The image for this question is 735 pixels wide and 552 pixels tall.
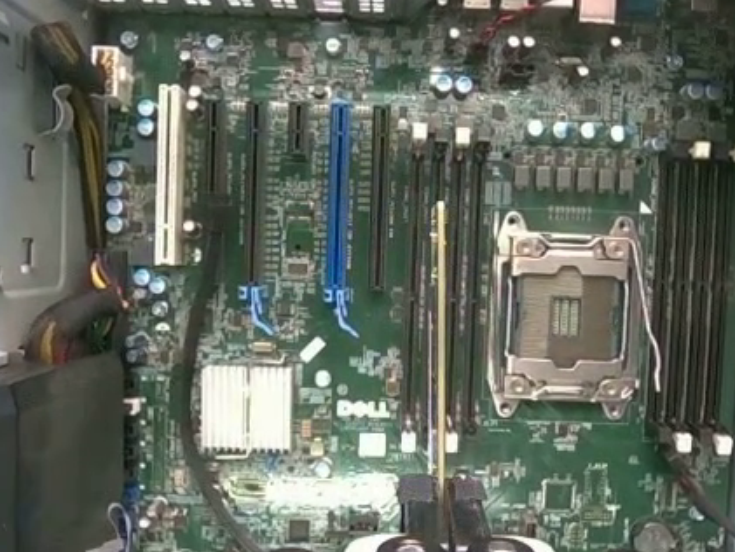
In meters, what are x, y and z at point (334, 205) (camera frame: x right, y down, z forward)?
(-0.016, -0.034, 0.338)

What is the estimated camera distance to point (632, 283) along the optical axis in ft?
1.112

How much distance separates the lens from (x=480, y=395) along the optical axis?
34.5 centimetres

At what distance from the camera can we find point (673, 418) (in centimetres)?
33.9

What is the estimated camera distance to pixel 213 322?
0.347 m

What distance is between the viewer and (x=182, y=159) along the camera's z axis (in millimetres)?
342

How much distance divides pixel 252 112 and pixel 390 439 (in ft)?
0.579

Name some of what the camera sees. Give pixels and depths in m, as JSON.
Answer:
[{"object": "empty processor socket", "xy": [568, 317], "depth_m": 0.341}]

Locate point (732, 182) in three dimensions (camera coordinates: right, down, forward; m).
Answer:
(0.184, -0.047, 0.338)

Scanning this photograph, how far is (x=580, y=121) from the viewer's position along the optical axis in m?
0.340

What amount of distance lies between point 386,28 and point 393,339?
0.154 meters

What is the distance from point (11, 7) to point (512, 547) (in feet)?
0.882

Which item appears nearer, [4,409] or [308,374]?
[4,409]

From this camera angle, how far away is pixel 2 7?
0.264 m

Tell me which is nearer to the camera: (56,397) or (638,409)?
(56,397)

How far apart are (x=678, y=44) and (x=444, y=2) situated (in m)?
0.120

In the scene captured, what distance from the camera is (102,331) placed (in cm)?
31.7

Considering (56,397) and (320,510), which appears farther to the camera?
(320,510)
